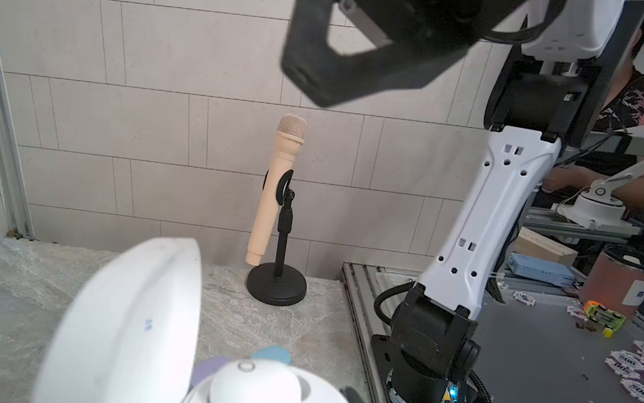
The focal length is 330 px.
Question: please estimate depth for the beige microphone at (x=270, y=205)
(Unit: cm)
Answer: 52.7

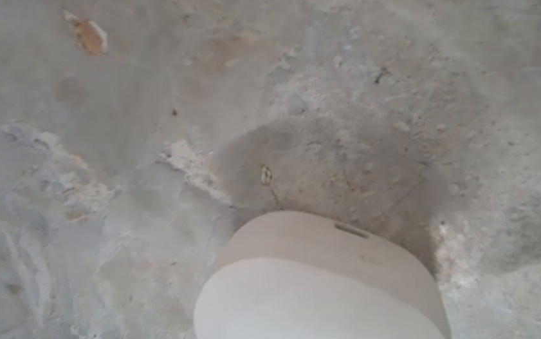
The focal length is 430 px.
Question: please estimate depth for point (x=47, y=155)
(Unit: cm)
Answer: 12.8

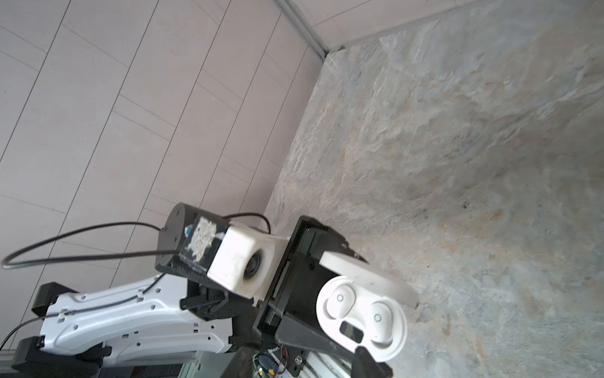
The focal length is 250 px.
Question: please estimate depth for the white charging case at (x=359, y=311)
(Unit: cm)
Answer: 15.4

